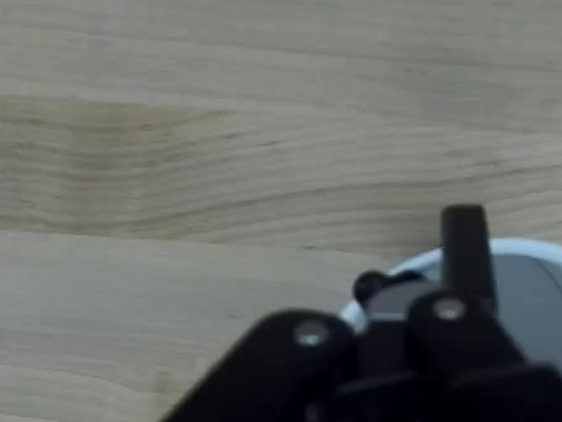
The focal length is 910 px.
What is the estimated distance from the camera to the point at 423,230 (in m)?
0.291

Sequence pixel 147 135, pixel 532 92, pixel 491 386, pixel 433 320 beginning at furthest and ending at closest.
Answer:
pixel 147 135
pixel 532 92
pixel 433 320
pixel 491 386

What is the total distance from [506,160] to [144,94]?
0.384ft

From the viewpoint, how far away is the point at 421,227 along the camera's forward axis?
11.45 inches

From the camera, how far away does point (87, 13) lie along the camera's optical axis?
11.82 inches

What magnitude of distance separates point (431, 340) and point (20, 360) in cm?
22.4

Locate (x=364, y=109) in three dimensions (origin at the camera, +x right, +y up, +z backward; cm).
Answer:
(2.7, 3.2, -29.0)

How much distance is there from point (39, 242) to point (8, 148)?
0.031 m

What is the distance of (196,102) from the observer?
29.8cm

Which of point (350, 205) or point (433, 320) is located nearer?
point (433, 320)

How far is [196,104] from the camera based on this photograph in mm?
298

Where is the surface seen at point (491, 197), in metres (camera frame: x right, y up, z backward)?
(0.068, 0.004, -0.286)

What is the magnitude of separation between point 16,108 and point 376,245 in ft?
0.398

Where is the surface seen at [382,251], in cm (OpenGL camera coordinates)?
(3.3, -1.3, -29.4)

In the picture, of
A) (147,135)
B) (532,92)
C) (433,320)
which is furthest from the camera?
(147,135)

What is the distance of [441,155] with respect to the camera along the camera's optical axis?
287 millimetres

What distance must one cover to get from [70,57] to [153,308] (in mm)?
84

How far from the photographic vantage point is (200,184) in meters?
0.300

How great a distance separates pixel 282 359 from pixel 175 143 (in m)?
0.193

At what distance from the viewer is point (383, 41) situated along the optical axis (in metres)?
0.287

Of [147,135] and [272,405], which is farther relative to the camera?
[147,135]

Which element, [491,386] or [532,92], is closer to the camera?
[491,386]

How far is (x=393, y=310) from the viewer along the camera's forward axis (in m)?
0.133
